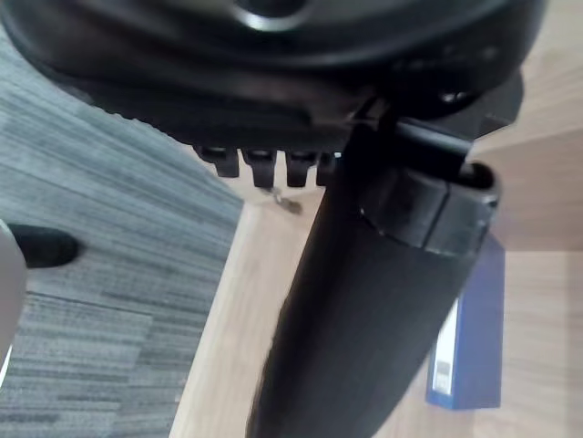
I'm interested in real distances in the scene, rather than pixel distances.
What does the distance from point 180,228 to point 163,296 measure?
0.503 feet

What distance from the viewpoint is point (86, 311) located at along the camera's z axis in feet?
1.672

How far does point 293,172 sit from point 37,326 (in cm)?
59.2

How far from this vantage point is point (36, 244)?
0.458m

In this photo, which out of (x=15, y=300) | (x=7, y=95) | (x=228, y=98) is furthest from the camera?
(x=7, y=95)

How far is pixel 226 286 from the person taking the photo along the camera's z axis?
65.6 cm

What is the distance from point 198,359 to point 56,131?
535 millimetres

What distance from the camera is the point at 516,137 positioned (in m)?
0.288

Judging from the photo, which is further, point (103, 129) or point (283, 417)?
point (103, 129)

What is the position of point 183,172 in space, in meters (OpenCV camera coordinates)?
(-0.281, -0.141, 0.642)

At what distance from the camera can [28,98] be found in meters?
0.473

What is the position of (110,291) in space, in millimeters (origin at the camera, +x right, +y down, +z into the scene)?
(-377, 115, 536)

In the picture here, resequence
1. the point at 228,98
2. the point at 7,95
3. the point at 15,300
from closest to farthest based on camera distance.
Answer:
the point at 228,98, the point at 15,300, the point at 7,95

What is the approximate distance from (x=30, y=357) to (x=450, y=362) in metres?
0.670

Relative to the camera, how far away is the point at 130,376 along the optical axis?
1.801 feet

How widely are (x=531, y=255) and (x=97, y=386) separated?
2.873 ft

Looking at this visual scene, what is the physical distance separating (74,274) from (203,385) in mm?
336

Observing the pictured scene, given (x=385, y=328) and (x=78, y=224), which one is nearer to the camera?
(x=385, y=328)

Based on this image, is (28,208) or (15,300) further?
(28,208)

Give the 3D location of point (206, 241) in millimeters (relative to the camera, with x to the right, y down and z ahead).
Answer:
(-237, 21, 668)

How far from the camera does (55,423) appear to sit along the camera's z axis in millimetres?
467

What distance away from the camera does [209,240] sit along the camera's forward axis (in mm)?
672

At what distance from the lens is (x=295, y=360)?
0.199 feet
